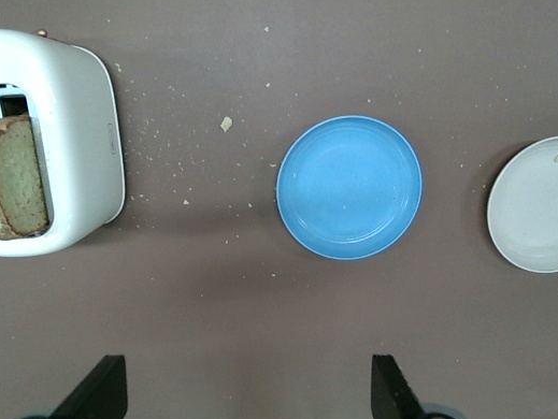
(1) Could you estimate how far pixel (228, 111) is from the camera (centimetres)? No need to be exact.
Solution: 56 cm
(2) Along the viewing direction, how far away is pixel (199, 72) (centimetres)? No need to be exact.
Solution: 55 cm
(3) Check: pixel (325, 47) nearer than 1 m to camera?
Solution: yes
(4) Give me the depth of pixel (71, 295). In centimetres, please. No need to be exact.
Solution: 61 cm
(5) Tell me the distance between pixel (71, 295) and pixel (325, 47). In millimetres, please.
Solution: 502 mm
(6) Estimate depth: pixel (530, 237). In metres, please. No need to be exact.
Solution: 0.61 m
